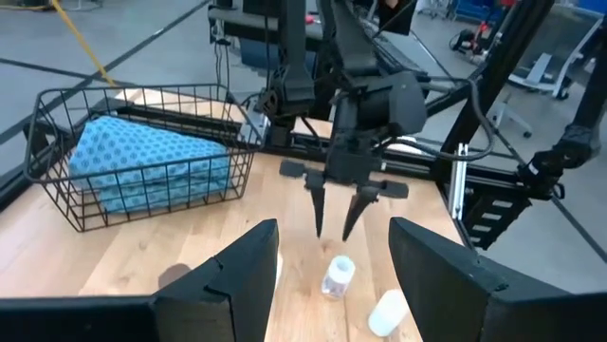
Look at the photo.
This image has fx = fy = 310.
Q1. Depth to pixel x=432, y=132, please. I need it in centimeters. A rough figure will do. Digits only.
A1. 245

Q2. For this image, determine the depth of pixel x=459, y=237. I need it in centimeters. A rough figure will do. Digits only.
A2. 57

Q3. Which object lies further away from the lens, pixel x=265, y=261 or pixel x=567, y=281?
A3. pixel x=567, y=281

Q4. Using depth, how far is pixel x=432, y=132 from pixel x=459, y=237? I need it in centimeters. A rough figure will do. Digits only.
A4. 207

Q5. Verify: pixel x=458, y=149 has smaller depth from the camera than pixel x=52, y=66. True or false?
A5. true

